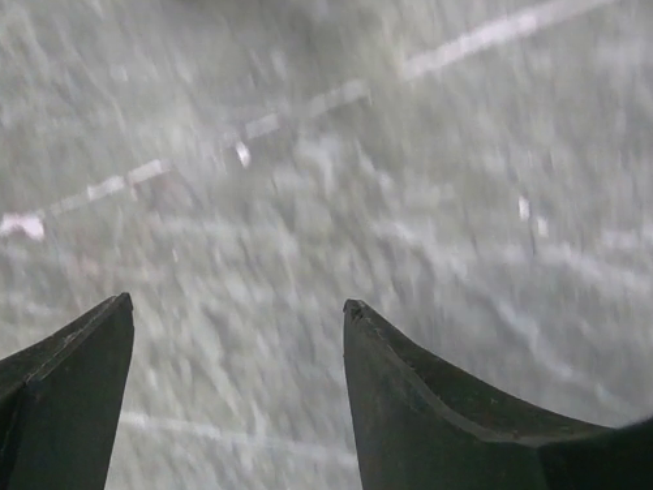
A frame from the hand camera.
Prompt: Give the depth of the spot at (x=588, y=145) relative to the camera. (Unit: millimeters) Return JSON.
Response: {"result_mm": 232}

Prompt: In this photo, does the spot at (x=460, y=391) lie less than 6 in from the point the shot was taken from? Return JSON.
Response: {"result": true}

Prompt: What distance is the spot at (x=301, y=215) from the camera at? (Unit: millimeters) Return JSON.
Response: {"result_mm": 257}

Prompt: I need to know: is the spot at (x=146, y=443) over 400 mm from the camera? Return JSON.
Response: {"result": false}

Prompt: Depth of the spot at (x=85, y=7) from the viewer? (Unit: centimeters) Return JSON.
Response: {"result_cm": 26}

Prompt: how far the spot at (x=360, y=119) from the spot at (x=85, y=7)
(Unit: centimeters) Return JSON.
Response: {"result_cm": 15}

